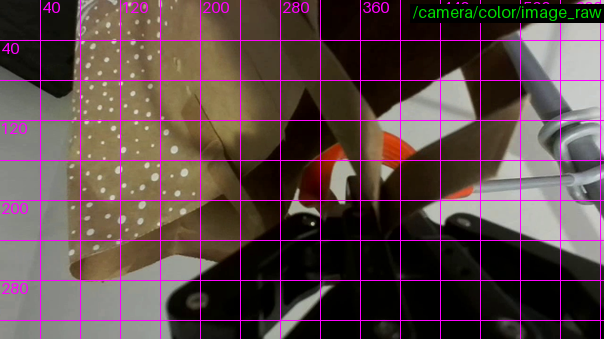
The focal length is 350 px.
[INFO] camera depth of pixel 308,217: 0.124 metres
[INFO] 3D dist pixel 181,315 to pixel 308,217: 0.055 metres
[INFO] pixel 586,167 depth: 0.323 metres
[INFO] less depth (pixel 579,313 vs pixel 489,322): pixel 489,322
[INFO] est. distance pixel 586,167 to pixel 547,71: 0.270 metres
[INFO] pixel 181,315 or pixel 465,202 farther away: pixel 465,202
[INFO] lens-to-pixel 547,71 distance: 0.523 metres
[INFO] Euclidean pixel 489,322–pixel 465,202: 0.495 metres
